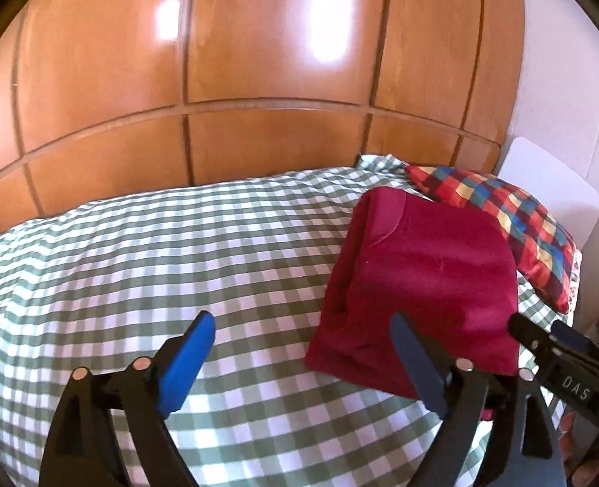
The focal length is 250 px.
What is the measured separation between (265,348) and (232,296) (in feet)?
0.212

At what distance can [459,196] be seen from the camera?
40.3 cm

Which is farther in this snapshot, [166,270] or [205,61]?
[205,61]

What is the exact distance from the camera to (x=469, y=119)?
594 millimetres

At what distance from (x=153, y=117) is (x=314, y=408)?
1.605 ft

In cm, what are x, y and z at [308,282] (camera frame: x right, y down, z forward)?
(0.9, 4.1, 25.8)

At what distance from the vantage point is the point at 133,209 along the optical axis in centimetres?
32.5

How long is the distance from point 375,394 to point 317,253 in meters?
0.173

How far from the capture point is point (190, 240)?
11.41 inches

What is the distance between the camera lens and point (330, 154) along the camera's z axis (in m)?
0.533

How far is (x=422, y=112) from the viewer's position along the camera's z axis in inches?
20.88

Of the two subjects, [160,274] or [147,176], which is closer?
[160,274]

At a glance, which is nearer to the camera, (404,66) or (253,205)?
(253,205)

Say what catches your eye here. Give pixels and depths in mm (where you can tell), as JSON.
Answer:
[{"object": "wooden panelled wall", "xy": [221, 100], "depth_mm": 380}, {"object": "folded dark red garment", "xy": [426, 276]}, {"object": "green-and-white checked bedspread", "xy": [182, 253], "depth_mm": 270}]

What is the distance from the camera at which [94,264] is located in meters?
0.234

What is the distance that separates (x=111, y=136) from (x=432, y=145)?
803 millimetres

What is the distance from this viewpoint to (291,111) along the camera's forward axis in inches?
17.31

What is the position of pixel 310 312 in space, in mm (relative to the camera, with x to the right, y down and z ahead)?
(10, 65, 229)
